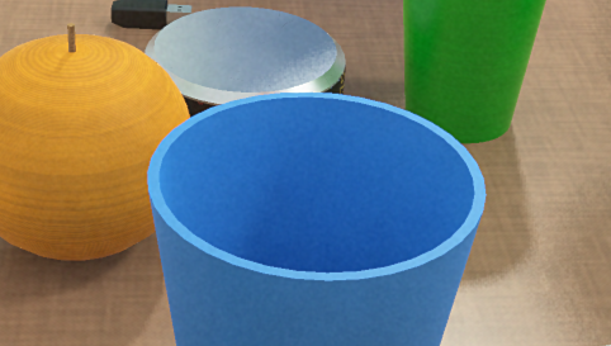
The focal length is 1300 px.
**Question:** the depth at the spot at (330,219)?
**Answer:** Depth: 0.40 m.

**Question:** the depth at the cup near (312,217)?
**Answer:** Depth: 0.40 m.

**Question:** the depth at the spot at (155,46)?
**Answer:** Depth: 0.55 m.

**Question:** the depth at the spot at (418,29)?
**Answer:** Depth: 0.54 m.

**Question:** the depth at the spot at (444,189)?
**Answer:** Depth: 0.37 m.

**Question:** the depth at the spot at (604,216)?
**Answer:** Depth: 0.52 m.

